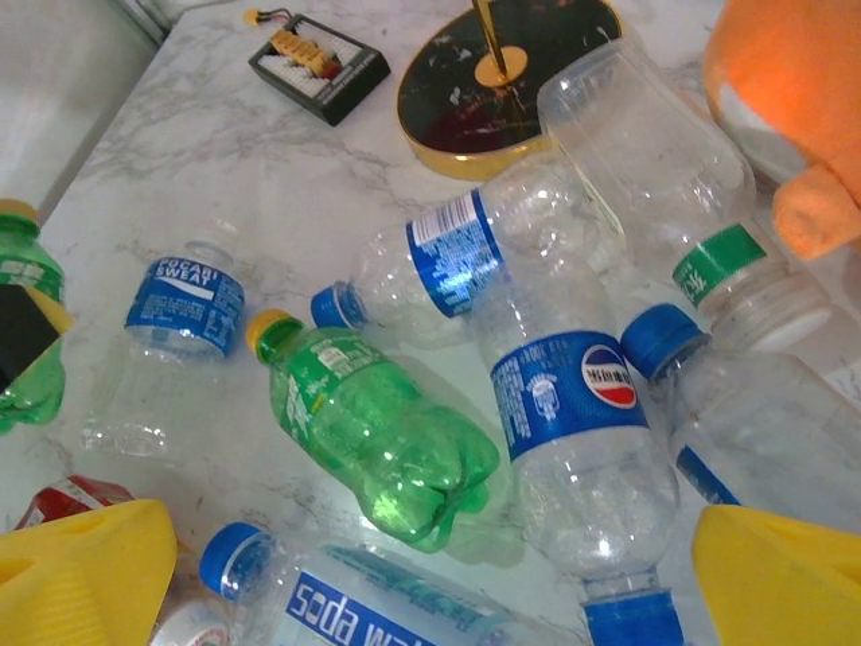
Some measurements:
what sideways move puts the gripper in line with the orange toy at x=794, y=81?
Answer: right 0.139 m
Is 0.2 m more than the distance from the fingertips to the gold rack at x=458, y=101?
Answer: nope
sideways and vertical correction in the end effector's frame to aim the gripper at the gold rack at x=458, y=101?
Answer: right 0.014 m / up 0.062 m
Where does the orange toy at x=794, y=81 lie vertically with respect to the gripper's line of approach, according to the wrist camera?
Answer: up 0.074 m
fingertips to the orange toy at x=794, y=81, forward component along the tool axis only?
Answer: 0.157 m
